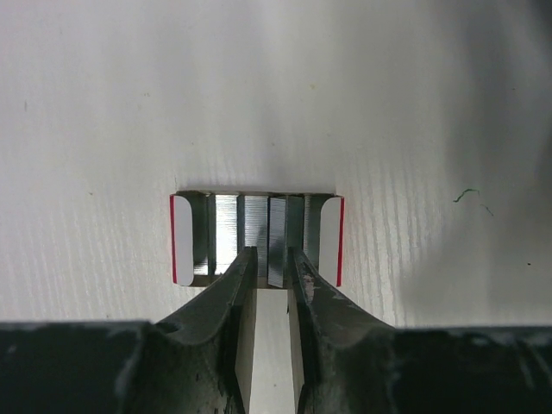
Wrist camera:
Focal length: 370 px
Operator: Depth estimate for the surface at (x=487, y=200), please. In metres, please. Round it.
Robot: Somewhere near 0.15 metres.
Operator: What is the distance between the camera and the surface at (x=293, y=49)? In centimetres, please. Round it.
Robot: Around 15 centimetres.
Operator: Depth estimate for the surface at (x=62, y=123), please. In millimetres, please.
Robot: Approximately 160 millimetres.
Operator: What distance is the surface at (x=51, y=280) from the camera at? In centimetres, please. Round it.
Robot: Close to 17 centimetres.
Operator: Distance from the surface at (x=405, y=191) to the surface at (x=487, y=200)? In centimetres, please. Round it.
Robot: I get 3 centimetres.
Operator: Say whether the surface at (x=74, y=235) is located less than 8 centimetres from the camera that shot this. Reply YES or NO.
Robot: NO
